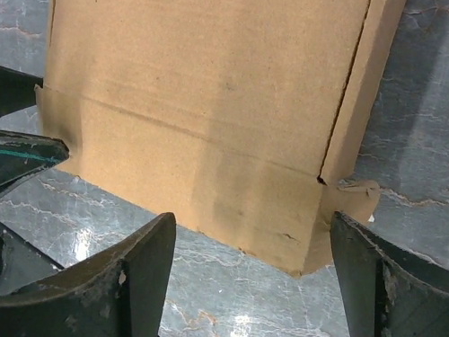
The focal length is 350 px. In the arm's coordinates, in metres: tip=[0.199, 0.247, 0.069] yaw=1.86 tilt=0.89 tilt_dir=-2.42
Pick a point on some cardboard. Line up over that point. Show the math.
Cardboard: at (207, 93)
Where the gripper would land: (257, 220)
Offset right in the image ≈ -0.022 m
Offset up in the image ≈ 0.056 m
Image right, in the arm's axes = (cos(yaw), sin(yaw)) = (cos(1.86), sin(1.86)) = (-0.285, 0.958)
Image up, in the arm's axes = (-sin(yaw), cos(yaw)) = (-0.958, -0.285)
Move = offset right · image right + offset up · image up = -0.022 · (-0.285, 0.958) + 0.056 · (-0.958, -0.285) = (-0.047, -0.037) m
New position = tip + move = (0.199, 0.247) + (-0.047, -0.037) = (0.152, 0.210) m
Distance to move = √((-0.047)² + (-0.037)²) = 0.060 m
Lined up to begin with (within 0.02 m)? 0.060 ≥ 0.02, so no
